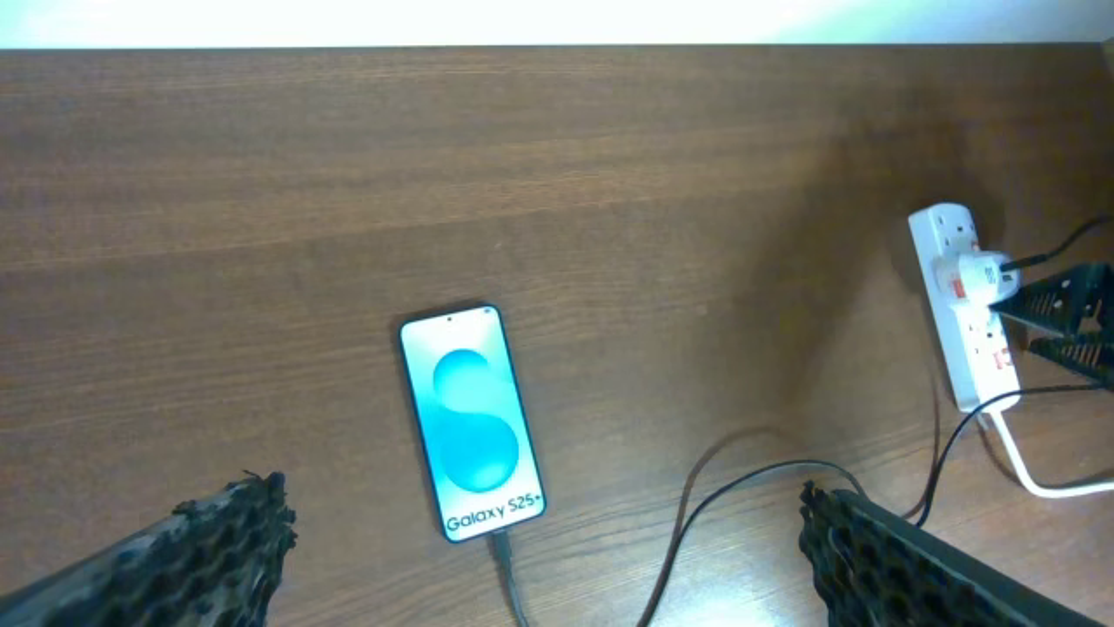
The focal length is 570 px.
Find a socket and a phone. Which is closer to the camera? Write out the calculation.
Socket: pixel (942, 225), depth ≈ 55.7 cm
Phone: pixel (484, 478), depth ≈ 40.2 cm
Comparison: 40.2 < 55.7
Closer: phone
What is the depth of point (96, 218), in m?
0.37
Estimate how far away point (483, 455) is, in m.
0.40
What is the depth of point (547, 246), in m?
0.46
